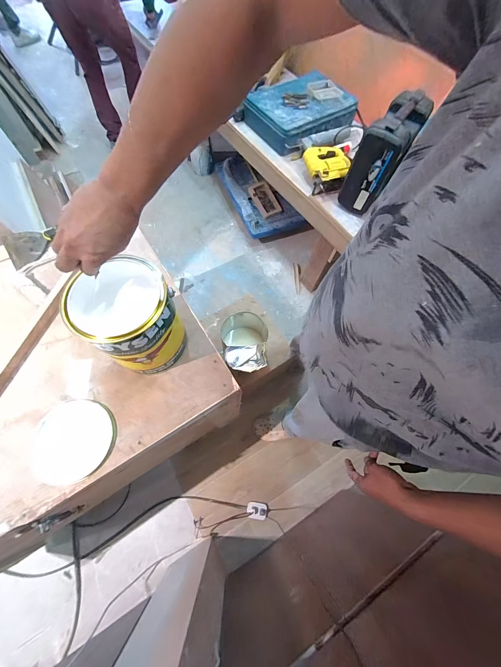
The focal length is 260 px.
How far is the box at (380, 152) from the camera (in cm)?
95.4
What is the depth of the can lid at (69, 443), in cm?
50.4
